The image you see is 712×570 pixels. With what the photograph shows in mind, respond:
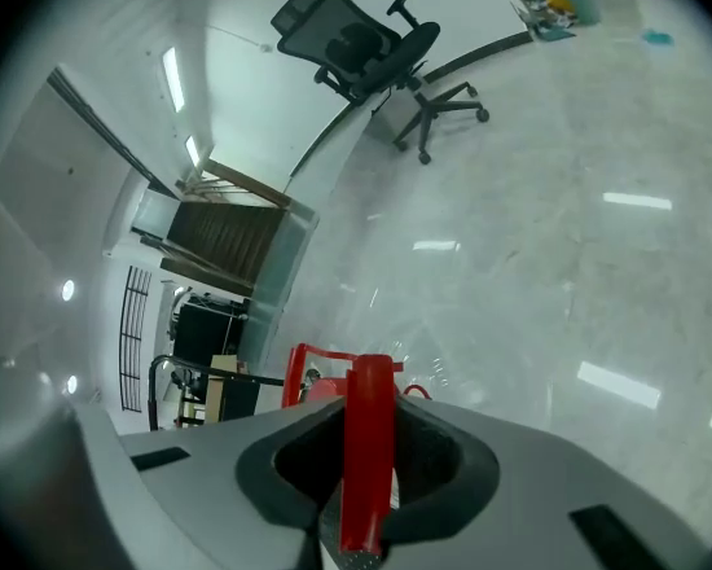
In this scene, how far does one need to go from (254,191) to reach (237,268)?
120.4cm

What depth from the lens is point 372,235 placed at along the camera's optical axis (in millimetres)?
1154

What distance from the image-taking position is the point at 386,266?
957mm

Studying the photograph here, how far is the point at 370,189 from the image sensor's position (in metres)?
1.26

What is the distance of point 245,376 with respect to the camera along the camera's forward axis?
67.7 cm

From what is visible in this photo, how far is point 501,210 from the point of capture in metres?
0.56

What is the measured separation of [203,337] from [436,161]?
2.82 metres

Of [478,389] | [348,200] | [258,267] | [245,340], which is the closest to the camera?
[478,389]

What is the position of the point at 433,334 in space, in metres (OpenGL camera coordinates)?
(0.268, -0.173, -0.636)

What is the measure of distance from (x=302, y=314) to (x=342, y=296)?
10.52 inches

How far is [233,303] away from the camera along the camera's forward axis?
2.61 m

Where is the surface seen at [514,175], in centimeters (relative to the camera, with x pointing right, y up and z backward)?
(57.0, 41.8, -54.6)

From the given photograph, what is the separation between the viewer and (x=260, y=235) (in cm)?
281.9

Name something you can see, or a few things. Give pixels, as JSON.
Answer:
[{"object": "red handle bar", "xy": [367, 451]}]

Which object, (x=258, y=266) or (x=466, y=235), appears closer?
(x=466, y=235)

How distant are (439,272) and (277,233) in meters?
2.34

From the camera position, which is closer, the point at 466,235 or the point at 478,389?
the point at 478,389

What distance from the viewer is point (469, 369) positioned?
0.49 metres
